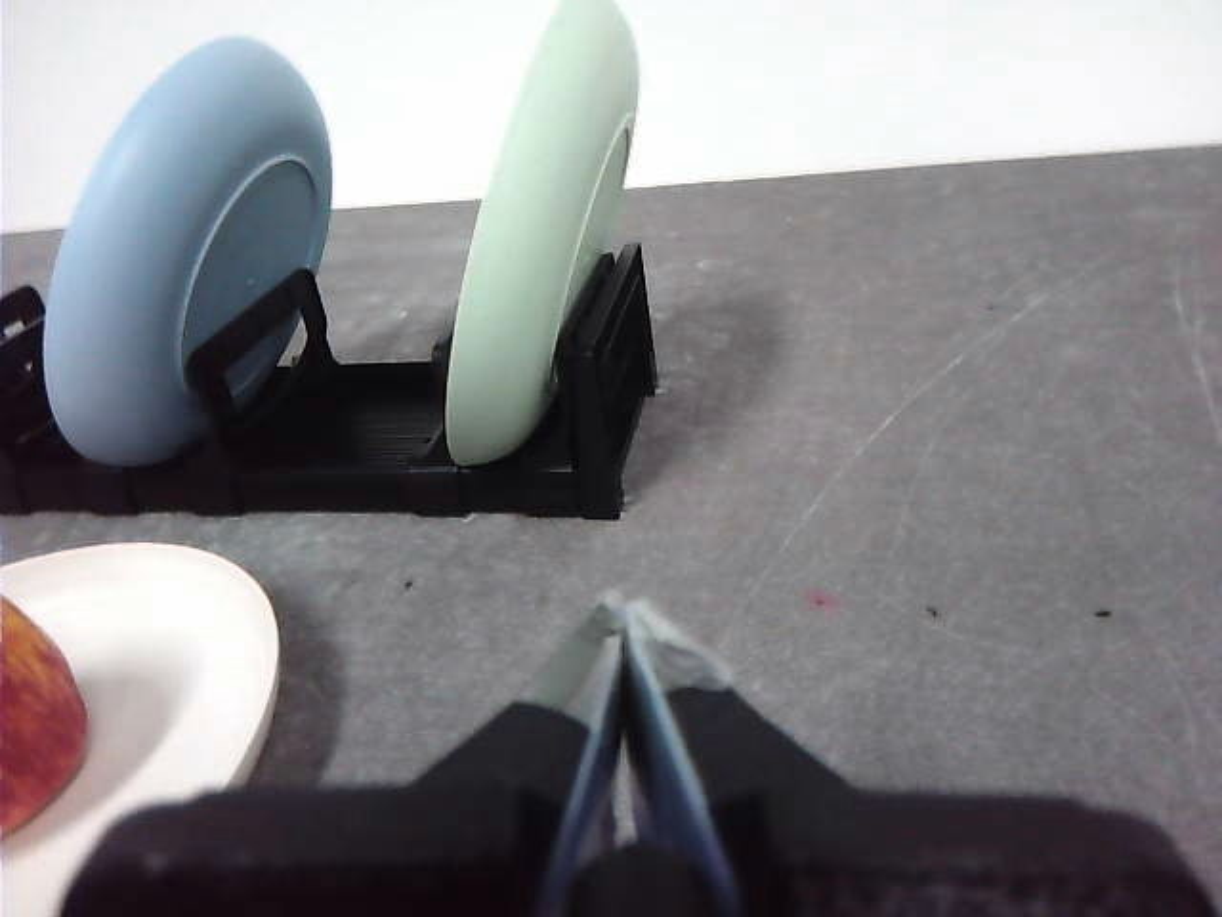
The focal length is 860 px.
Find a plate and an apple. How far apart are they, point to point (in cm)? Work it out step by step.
Plate: pixel (205, 201), depth ≈ 32.7 cm
Apple: pixel (44, 717), depth ≈ 25.5 cm
Difference in the image plane ≈ 17.4 cm
Depth difference = 32.7 - 25.5 = 7.2 cm
Total distance = √(difference in the image plane² + depth difference²) = √(17.4² + 7.2²) = 18.8 cm
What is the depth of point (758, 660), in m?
0.29
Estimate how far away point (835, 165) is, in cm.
73.3
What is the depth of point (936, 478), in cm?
35.7
